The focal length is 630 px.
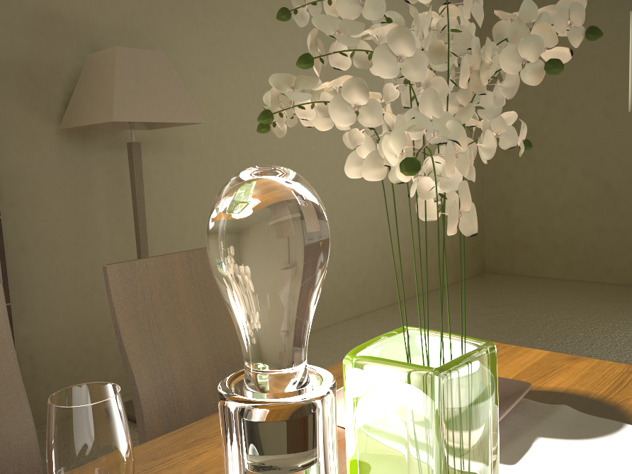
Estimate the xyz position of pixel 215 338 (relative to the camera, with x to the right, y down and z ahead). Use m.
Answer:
(-0.25, 0.26, 1.58)

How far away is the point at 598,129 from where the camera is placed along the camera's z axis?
564 cm

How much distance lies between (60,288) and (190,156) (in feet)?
3.48

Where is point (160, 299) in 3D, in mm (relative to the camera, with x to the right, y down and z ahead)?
(-372, 149, 1501)

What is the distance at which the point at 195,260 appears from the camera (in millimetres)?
1597

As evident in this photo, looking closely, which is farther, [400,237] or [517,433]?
[400,237]

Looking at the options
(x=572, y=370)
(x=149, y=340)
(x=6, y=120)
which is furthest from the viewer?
(x=6, y=120)

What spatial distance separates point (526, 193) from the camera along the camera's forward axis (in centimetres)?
616

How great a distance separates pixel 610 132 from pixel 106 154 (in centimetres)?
438

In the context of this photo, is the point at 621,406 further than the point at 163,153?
No

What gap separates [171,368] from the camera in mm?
1462

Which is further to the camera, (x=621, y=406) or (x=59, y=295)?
(x=59, y=295)

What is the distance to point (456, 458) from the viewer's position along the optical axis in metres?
0.56

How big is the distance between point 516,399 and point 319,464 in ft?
2.77

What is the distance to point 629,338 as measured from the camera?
407 cm

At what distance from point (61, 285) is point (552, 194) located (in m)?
4.58

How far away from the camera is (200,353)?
1535 mm

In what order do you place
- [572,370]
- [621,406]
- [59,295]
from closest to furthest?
[621,406] < [572,370] < [59,295]

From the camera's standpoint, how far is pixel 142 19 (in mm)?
3421

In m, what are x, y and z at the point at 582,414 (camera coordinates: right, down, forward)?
(0.43, 0.29, 1.02)

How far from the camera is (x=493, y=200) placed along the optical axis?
640 cm

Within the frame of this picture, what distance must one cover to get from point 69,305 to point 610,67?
484 cm

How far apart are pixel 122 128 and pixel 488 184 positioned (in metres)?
4.17
